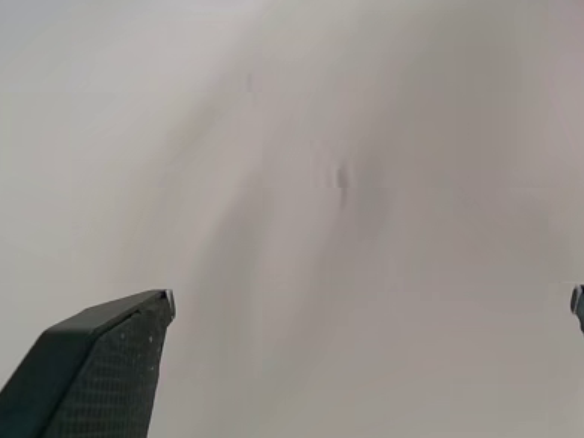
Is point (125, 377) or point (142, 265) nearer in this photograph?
point (125, 377)

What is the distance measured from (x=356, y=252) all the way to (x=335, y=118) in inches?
1.83

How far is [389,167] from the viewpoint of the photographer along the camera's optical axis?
175 mm

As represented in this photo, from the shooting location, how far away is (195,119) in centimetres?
18.8

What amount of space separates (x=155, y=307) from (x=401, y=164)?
10.0 centimetres

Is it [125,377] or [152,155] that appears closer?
[125,377]

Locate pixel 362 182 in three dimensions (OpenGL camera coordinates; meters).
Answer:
(0.021, 0.011, -0.173)

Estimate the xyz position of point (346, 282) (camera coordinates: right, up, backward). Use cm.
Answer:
(1.5, -1.7, -15.8)

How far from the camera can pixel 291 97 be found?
19.0cm

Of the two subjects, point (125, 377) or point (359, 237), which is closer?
point (125, 377)

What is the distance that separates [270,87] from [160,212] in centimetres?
5.4

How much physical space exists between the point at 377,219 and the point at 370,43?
0.066 metres

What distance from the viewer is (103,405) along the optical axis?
0.074 m

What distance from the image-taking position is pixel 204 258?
165 mm

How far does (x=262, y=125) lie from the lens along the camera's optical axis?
186 millimetres

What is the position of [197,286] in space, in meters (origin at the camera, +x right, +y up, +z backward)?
(-0.025, -0.018, -0.160)

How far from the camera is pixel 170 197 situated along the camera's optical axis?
175 millimetres

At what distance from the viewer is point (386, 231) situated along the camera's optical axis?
0.541 ft

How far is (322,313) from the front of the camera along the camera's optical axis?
15.4 cm

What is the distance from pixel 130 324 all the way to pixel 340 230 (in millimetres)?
90
